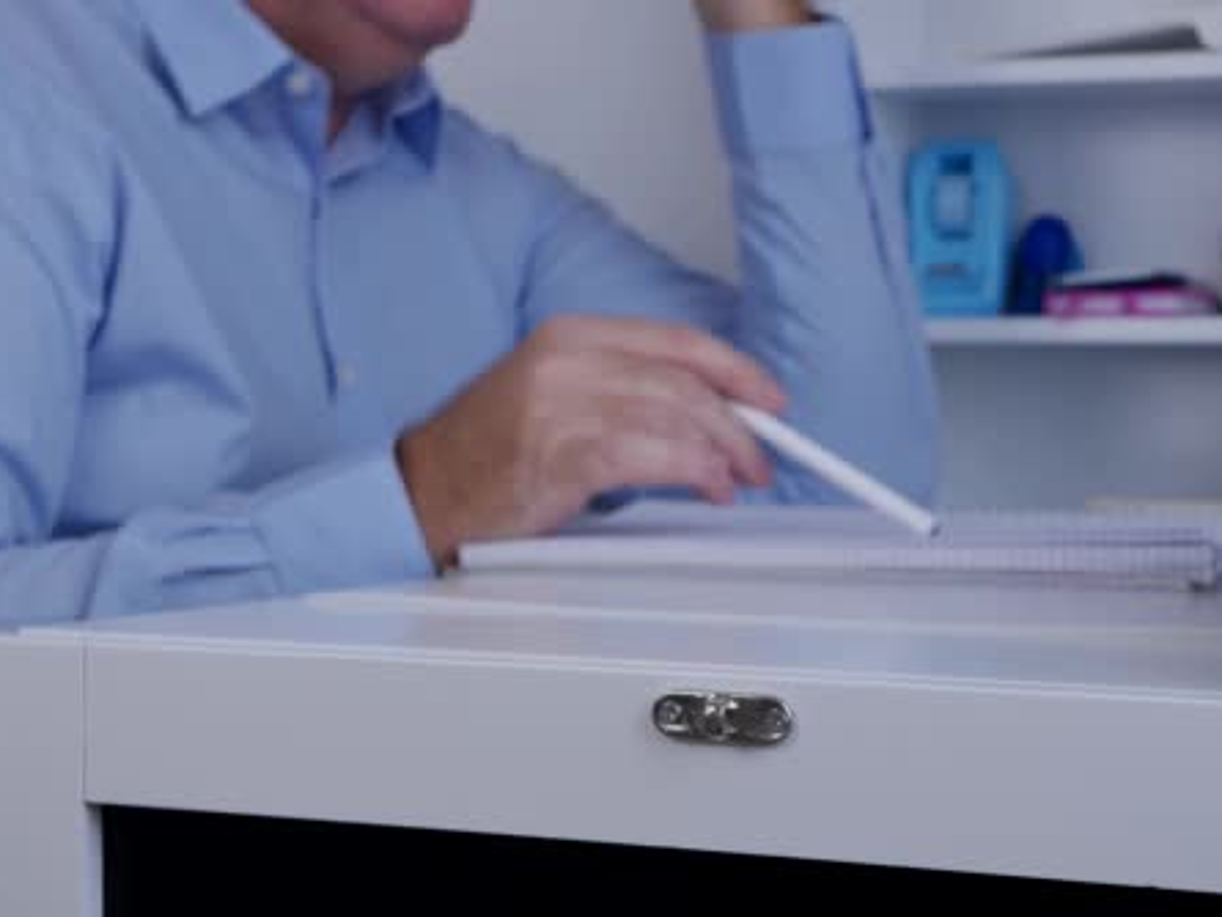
Measured along its longest side, the blue container on shelf located at 959,226 is about 0.11 metres.
The true width of the shirt sleeve located at 786,259 is 0.20 metres.
The real-world length of the pink item on shelf located at 1130,300 comes to approximately 0.11 metres.
In this photo, of the pink item on shelf located at 1130,300 and the white pencil, the one closer to the camera is the white pencil.
As far as I can tell, the blue container on shelf located at 959,226 is 1.97 metres from the camera.
The shirt cuff located at 344,528 has a width of 0.06 metres.
